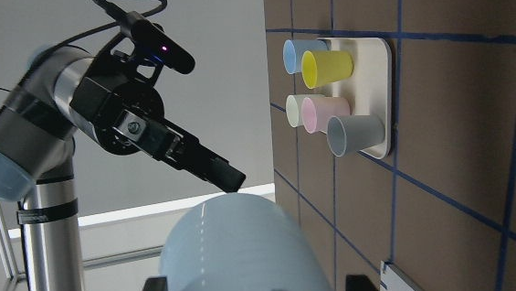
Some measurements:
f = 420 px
What's the camera's distance to the cup at <352, 133>?
A: 129.2 cm B: 43.7 cm C: 25.5 cm D: 75.2 cm
=> D
Longest side of the cup at <352, 133> — how long?
A: 7.5 cm B: 3.8 cm C: 5.3 cm D: 10.5 cm
=> D
the cup at <352, 133> how wide
A: 6.4 cm B: 9.8 cm
=> A
